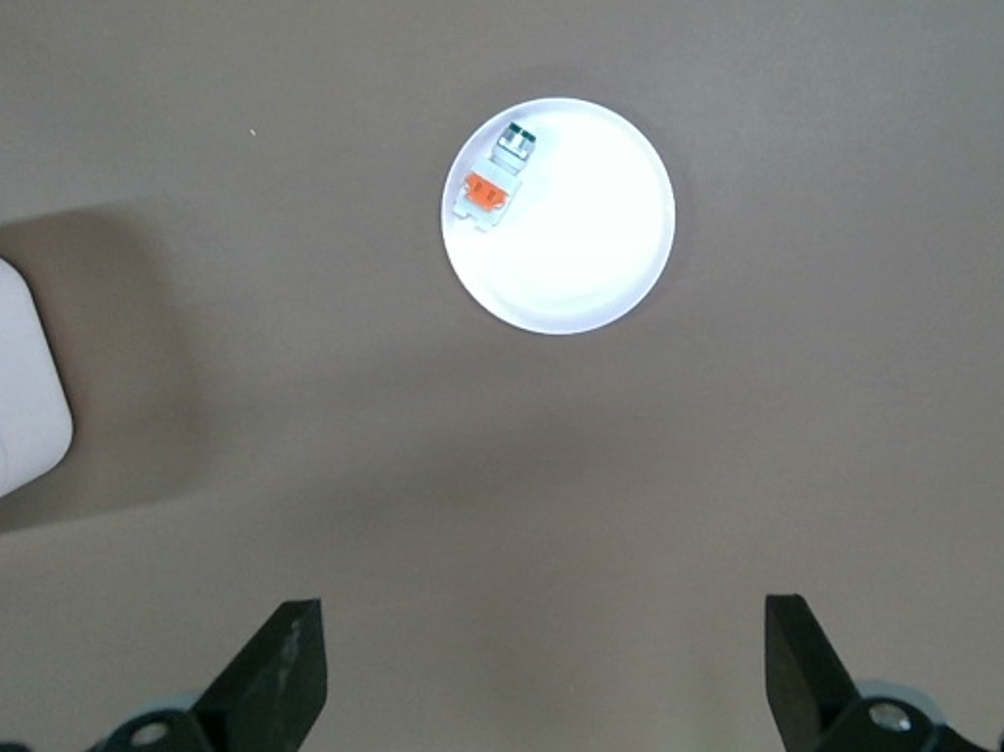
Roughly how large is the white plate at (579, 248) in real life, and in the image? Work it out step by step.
Real size ~ 18.4 cm
Edge pixels: (558, 99), (558, 333)
Size in the image = 333 - 99 = 234 px
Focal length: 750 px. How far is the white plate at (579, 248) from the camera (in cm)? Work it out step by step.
Depth = focal length * real size / size in the image = 750 * 18.4 / 234 = 59.0 cm
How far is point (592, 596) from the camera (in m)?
0.66
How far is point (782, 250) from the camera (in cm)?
60.5
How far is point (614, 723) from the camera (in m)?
0.68
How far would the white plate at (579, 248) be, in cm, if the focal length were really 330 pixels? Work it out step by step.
Depth = focal length * real size / size in the image = 330 * 18.4 / 234 = 25.9 cm
